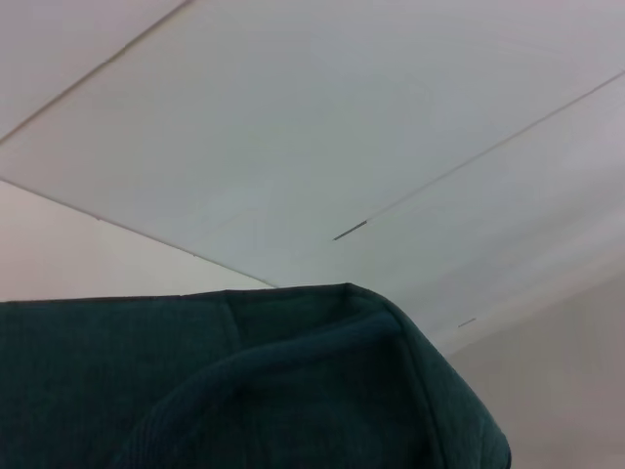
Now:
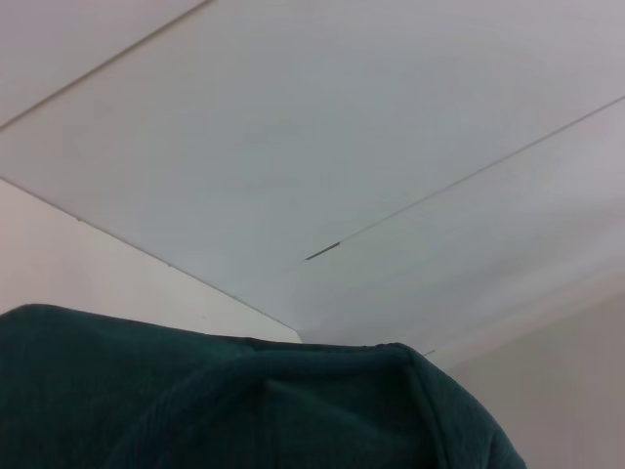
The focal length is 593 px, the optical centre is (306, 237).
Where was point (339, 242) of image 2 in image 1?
[366, 220]
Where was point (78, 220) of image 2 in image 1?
[97, 218]
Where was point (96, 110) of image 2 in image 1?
[100, 110]
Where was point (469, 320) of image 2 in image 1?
[510, 287]
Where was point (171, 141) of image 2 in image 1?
[181, 134]
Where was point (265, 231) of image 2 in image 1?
[288, 215]
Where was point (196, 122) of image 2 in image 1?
[205, 113]
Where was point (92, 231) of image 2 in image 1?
[111, 228]
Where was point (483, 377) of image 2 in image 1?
[528, 341]
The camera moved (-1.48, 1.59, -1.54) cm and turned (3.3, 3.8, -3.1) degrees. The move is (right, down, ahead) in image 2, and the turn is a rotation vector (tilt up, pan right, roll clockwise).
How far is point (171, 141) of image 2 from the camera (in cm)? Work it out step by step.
Match in image 1: (181, 134)
Lens distortion: small
Without the rotation = (181, 134) rotated by (-3.3, -3.8, 3.1) degrees = (145, 160)
Parallax in x = 145 - 171 = -26 px
Pixels from centre = 145 - 306 = -161 px
Depth = (focal length * move right - pixels from centre * move ahead) / parallax = (593 * (-1.48) - (-161) * (-1.54)) / (-26) = (-877.64 - 247.94) / (-26) = -1125.58 / (-26) = 43.3 cm
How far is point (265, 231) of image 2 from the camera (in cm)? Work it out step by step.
Match in image 1: (288, 215)
Lens distortion: small
Without the rotation = (288, 215) rotated by (-3.3, -3.8, 3.1) degrees = (249, 247)
Parallax in x = 249 - 265 = -16 px
Pixels from centre = 249 - 306 = -57 px
Depth = (focal length * move right - pixels from centre * move ahead) / parallax = (593 * (-1.48) - (-57) * (-1.54)) / (-16) = (-877.64 - 87.78) / (-16) = -965.42 / (-16) = 60.3 cm
